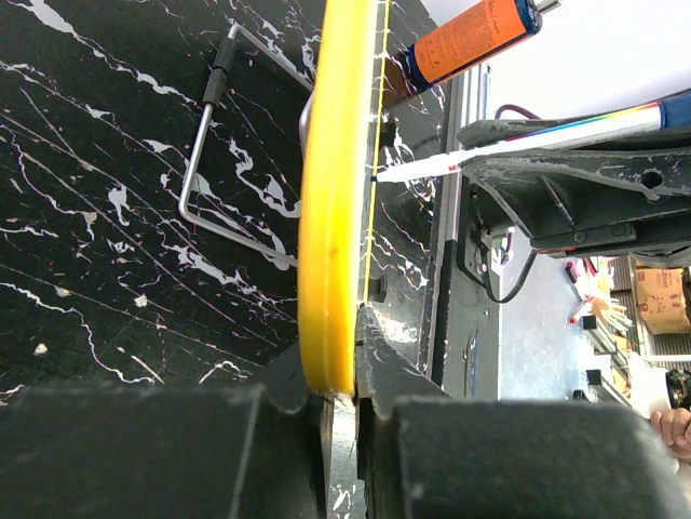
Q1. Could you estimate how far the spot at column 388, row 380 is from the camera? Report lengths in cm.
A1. 8.4

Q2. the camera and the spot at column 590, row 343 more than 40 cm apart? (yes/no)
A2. yes

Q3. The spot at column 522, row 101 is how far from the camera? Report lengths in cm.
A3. 78.4

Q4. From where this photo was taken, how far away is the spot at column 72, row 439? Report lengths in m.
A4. 0.032

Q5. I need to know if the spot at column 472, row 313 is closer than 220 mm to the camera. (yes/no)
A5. no

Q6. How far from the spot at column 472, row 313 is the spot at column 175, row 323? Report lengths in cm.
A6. 35.0

